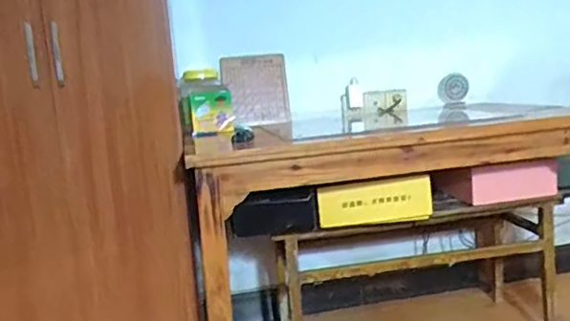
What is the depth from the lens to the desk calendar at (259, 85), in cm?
175.8
